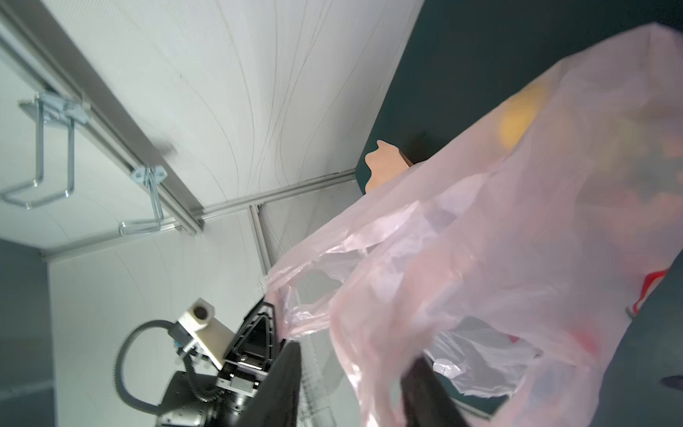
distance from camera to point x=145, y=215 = 75.8 centimeters
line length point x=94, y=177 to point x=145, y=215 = 23.0 centimeters
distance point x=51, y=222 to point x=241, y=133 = 48.5 centimeters
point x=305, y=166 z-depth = 86.7 centimeters
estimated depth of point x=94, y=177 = 54.7 centimeters
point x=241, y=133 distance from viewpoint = 61.2 centimeters
